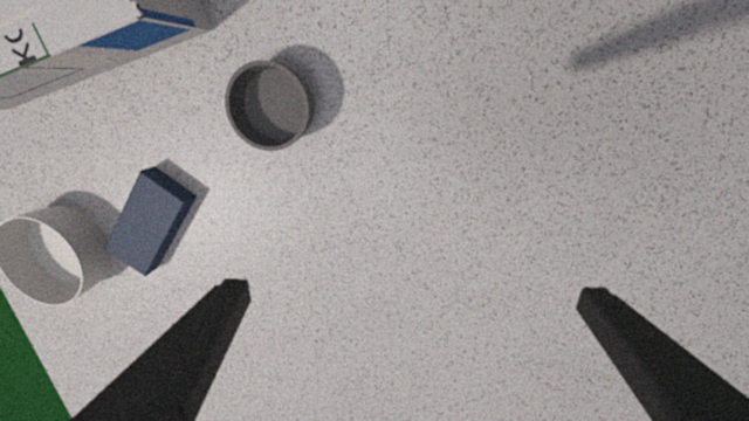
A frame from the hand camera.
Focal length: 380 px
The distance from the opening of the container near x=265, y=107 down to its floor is 0.014 m.
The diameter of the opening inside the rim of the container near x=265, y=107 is 0.042 m.
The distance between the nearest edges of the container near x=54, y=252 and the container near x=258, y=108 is 0.139 m.
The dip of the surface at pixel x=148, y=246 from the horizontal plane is 0 deg.
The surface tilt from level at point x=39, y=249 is 1 deg.
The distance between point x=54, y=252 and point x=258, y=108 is 0.196 m.
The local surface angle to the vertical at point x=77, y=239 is 2 deg.
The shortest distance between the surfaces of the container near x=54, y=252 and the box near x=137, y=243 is 0.007 m.
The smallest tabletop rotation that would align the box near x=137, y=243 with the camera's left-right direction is 54 deg.
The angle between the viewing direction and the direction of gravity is 21 deg.
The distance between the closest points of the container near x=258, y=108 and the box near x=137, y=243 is 0.061 m.
